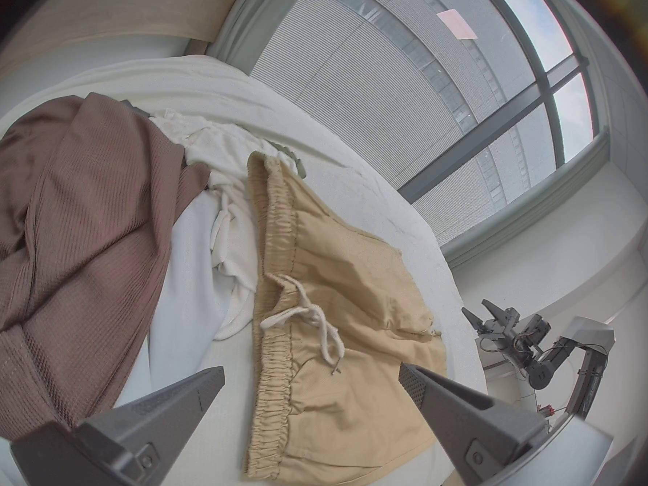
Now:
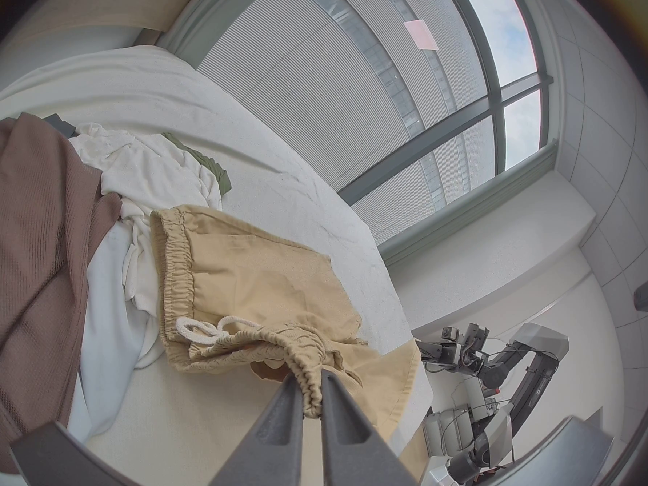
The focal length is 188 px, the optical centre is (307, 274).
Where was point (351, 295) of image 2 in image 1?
[422, 291]
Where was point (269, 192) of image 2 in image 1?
[338, 183]
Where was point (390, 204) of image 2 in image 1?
[452, 201]
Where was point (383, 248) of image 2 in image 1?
[446, 250]
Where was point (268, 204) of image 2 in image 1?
[340, 194]
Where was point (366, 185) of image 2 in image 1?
[426, 182]
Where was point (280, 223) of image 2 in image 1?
[353, 213]
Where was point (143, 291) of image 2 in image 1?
[233, 257]
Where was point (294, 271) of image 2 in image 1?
[371, 260]
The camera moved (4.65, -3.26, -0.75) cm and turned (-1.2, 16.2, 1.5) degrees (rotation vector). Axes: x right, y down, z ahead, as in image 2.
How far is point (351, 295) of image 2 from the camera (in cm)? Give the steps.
Match in image 1: (422, 291)
Lens distortion: too large to triangulate
Depth ≈ 58.7 cm
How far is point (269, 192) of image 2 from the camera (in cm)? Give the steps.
Match in image 1: (338, 183)
Lens distortion: small
Without the rotation = (338, 183) rotated by (1.2, -16.2, -1.5) degrees = (282, 178)
Disparity in y = 178 - 192 = -14 px
Pixels from centre = 178 - 274 = -96 px
Depth = (focal length × move down - pixels from centre × move ahead) / disparity = (188 × (-3.26) - (-96) × (-0.75)) / (-14) = (-612.88 - 72) / (-14) = -684.88 / (-14) = 48.9 cm
